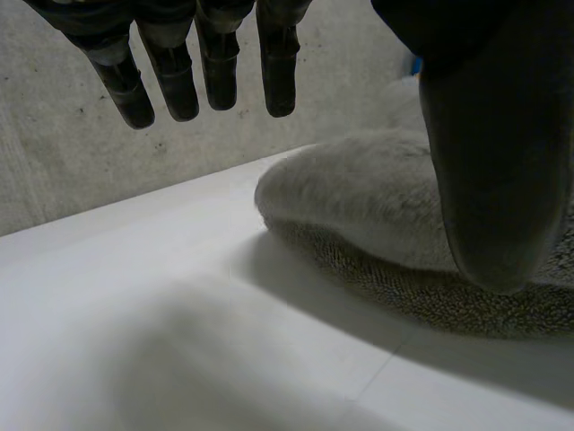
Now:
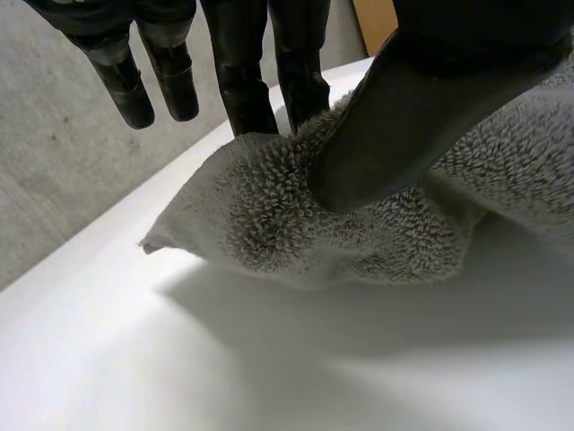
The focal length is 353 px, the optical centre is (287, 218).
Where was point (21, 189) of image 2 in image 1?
[21, 148]
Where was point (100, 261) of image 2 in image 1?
[72, 255]
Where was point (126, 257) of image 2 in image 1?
[105, 259]
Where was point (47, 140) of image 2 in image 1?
[73, 110]
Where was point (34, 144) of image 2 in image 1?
[57, 108]
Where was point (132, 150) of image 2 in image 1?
[157, 152]
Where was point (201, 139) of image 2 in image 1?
[231, 168]
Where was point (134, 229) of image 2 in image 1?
[126, 232]
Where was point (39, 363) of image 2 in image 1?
out of view
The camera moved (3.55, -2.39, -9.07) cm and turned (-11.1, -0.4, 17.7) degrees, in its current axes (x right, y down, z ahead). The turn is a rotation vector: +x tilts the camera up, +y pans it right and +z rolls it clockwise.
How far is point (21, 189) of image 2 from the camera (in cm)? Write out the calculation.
In image 1: (21, 148)
Lens distortion: small
Corrected for the turn = (21, 148) rotated by (11.1, 0.4, -17.7) degrees = (-4, 164)
Shift in x = -4 - 21 = -25 px
Pixels from centre = -4 - 287 = -291 px
Depth = (focal length × move right - pixels from centre × move ahead) / shift = (353 × 3.55 - (-291) × (-9.07)) / (-25) = (1253.15 - 2639.37) / (-25) = -1386.22 / (-25) = 55.4 cm
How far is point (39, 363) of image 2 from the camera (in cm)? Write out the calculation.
In image 1: out of view, so can't triangulate
Depth by eye ≈ 37.5 cm
